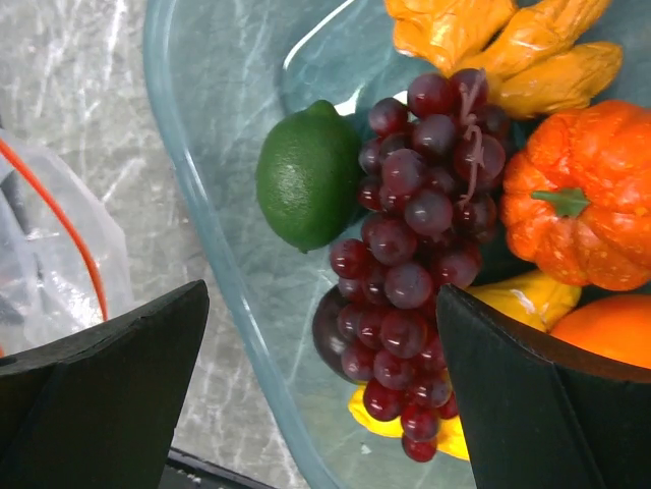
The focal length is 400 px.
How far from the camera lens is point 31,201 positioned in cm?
46.7

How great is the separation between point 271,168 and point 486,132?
116 millimetres

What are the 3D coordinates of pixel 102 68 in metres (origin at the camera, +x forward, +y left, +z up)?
(0.363, 0.212, 0.159)

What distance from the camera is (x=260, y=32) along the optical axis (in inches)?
11.06

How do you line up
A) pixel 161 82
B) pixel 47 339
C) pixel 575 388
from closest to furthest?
pixel 575 388, pixel 161 82, pixel 47 339

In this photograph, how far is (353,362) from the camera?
0.20 m

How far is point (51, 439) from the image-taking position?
2.75 inches

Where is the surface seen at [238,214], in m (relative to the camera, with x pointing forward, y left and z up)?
(0.325, 0.077, 0.023)

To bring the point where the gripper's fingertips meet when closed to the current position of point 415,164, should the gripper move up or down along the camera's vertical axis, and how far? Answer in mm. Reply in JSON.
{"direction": "up", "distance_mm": 52}

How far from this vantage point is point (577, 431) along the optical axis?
63 mm

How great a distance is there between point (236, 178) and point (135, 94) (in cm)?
13.1

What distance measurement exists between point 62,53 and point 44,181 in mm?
145

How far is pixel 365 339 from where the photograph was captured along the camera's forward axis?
0.628 feet

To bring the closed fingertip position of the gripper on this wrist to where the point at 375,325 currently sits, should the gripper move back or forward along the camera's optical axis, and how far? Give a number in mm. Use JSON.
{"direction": "forward", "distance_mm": 38}

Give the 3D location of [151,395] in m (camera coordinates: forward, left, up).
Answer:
(0.106, 0.049, -0.041)

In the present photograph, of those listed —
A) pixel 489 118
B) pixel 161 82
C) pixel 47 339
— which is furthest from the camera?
pixel 47 339

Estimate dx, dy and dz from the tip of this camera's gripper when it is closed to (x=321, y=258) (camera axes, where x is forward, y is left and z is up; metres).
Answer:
(0.148, 0.003, 0.007)

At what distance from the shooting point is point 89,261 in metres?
0.44

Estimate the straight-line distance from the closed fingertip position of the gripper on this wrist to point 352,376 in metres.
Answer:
0.07

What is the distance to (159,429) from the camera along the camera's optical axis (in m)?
0.11

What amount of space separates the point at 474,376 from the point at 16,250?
0.59m

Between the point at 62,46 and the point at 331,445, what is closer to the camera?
the point at 331,445

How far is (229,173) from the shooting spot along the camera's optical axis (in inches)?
12.63

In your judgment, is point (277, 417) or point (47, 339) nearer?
point (277, 417)

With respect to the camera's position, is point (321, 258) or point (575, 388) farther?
point (321, 258)

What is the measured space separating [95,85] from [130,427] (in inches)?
14.96

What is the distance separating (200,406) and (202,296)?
0.30 m
